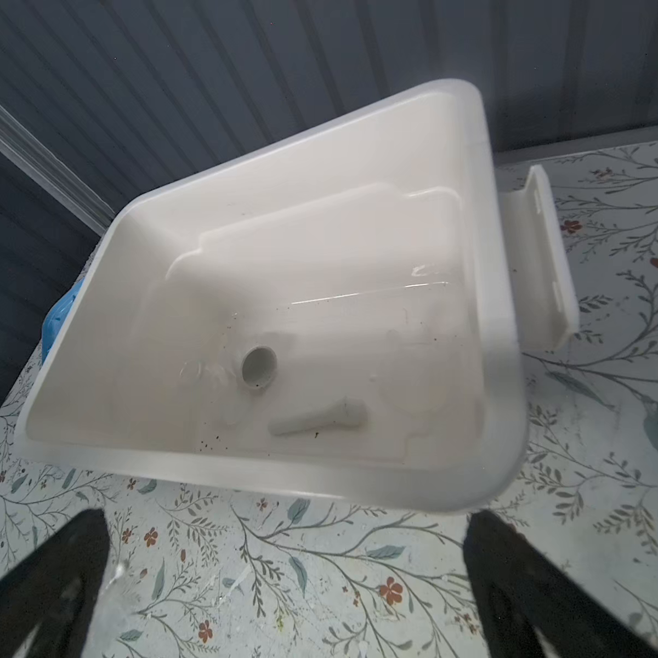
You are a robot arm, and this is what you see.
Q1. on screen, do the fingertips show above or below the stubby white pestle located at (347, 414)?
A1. below

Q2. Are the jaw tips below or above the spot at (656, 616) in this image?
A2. above

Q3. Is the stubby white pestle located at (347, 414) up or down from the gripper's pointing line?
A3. down

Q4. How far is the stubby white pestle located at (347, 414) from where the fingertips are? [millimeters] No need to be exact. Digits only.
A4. 253

